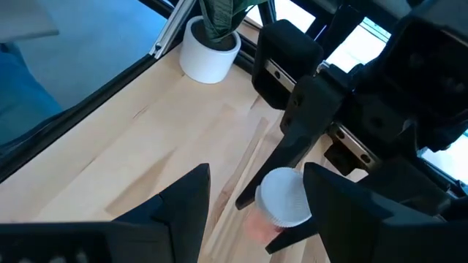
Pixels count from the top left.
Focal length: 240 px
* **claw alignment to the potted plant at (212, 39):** Left 5.5 centimetres, then up 6.1 centimetres.
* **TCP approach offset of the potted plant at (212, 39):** 32.4 centimetres.
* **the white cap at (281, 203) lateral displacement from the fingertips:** Right 0.8 centimetres.
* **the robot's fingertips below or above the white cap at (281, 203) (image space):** Above.
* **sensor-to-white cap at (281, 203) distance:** 10.2 centimetres.
